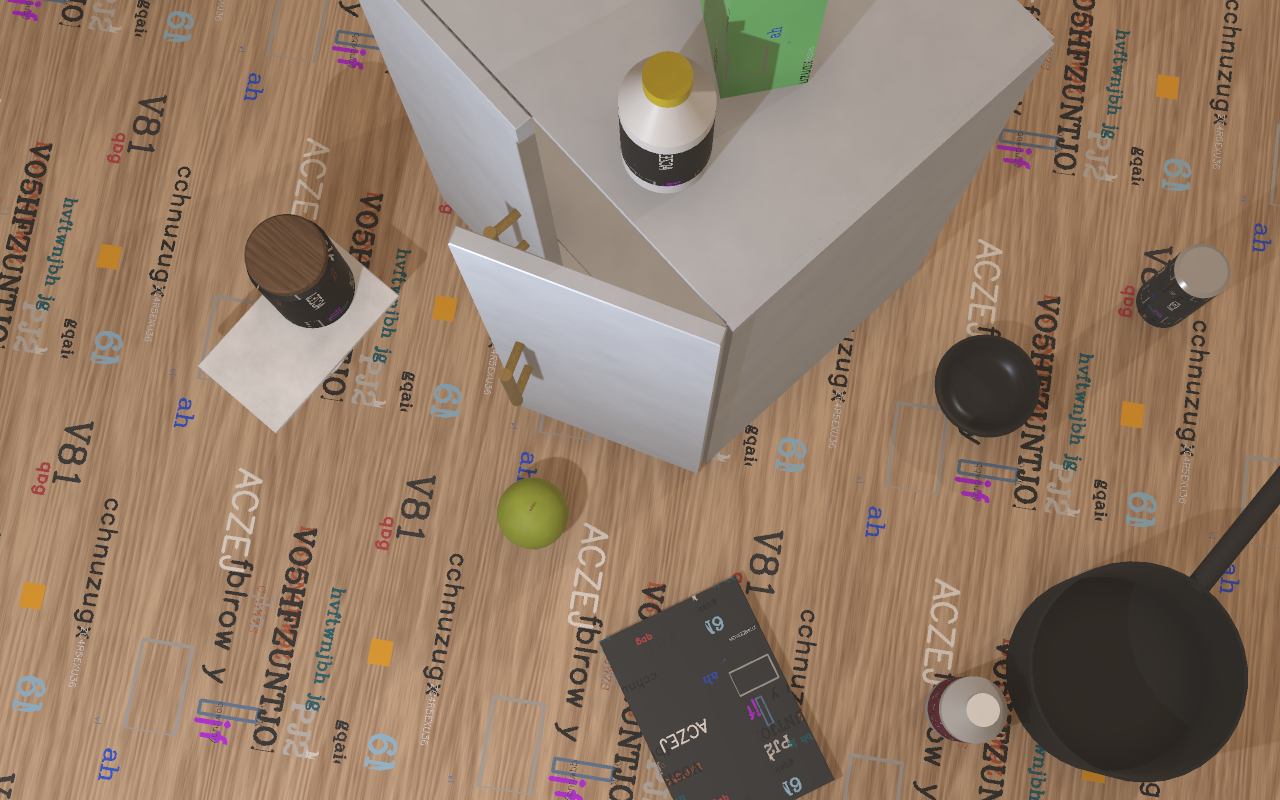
What distance separates the bottle at (666, 122) from the camera (m)? 0.97
Judging from the image, how far is the can at (1183, 286) from the spot at pixel (27, 734) (m)? 1.20
What's the range from the camera to the jar at (299, 270) (m)? 1.47
At what distance from the camera does the pot at (1136, 662) appear (m)? 1.60
From the viewpoint of this shot, is the can at (1183, 286) under 2 metres away? Reply YES or NO. YES.
